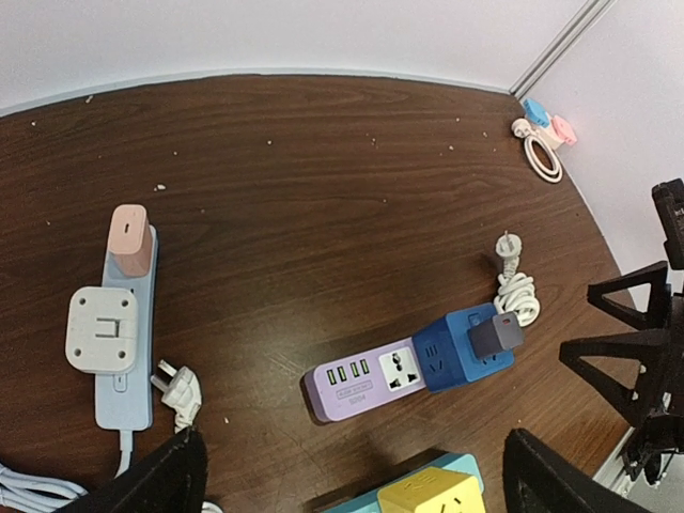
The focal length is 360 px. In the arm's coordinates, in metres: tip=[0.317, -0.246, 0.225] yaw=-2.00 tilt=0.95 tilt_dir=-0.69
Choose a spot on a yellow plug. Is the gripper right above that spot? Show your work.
Yellow plug: at (435, 491)
Where the gripper would land: (265, 440)
Gap right in the image ≈ 0.112 m
Gap up in the image ≈ -0.038 m
Image right, in the arm's axes = (cos(yaw), sin(yaw)) = (cos(-2.00), sin(-2.00)) = (-0.416, -0.909)
Image up, in the arm's axes = (-sin(yaw), cos(yaw)) = (0.909, -0.416)
Move = gap right × image right + gap up × image up = 0.112 × (-0.416, -0.909) + (-0.038) × (0.909, -0.416) = (-0.081, -0.086) m
Target = tip + move = (0.317, -0.246) + (-0.081, -0.086) = (0.236, -0.332) m
Length of the move = √((-0.081)² + (-0.086)²) = 0.118 m
Lined up (within 0.02 m)? 0.118 ≥ 0.02, so no
